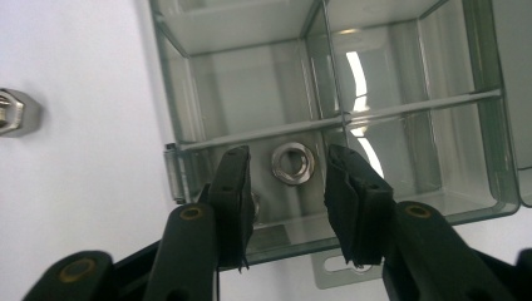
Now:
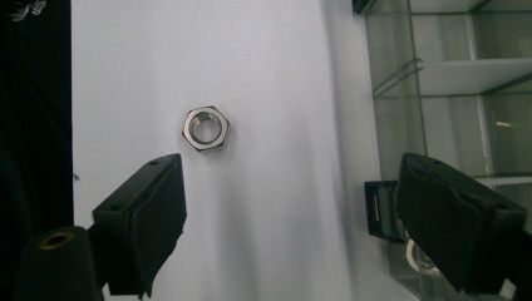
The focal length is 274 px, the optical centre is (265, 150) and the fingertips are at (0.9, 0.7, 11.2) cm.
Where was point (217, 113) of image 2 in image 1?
[8, 95]
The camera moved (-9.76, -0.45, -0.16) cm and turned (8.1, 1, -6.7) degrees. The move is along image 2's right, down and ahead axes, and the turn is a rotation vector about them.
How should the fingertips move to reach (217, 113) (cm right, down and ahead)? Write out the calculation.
Same point in image 1: (8, 95)
Lens distortion: small
Without the rotation = (8, 95) rotated by (-8.1, -1, 6.7) degrees = (12, 104)
Parallax in x = 12 - 217 = -205 px
Pixels from centre = 12 - 265 = -253 px
Depth = (focal length * move right - pixels from centre * move ahead) / parallax = (274 * (-9.76) - (-253) * (-0.16)) / (-205) = (-2674.24 - 40.48) / (-205) = -2714.72 / (-205) = 13.2 cm
Right of the camera = (x - centre x) * depth / focal length = (217 - 265) * 13.2 / 274 = -2.3 cm
Down from the camera = (y - centre y) * depth / focal length = (113 - 150) * 13.2 / 274 = -1.8 cm
From the fingertips = (right, down, depth) - fingertips = (-2.3, -1.8, 13.2) - (0.9, 0.7, 11.2) = (-3.2, -2.5, 2.0) cm
Between the fingers? no
